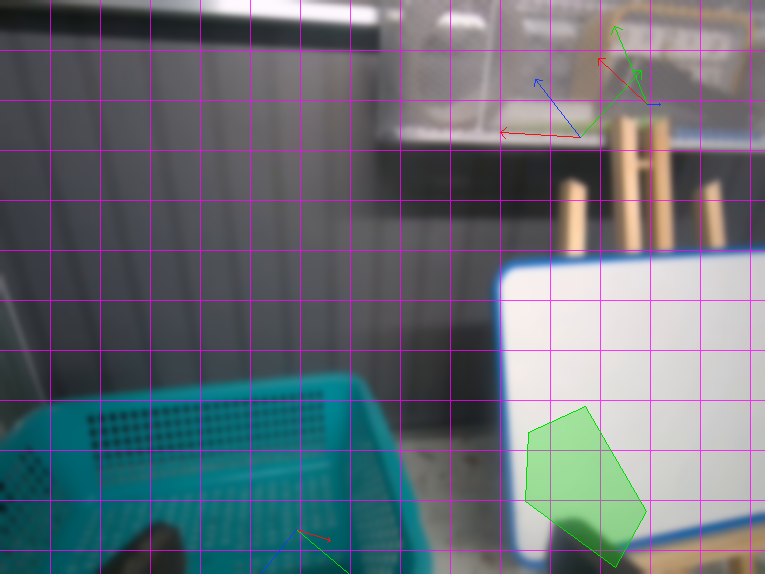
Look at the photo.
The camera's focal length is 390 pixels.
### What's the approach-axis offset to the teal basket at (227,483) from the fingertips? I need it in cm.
25.5 centimetres more.

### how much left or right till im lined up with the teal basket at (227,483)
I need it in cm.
15.2 centimetres to the left, approximately.

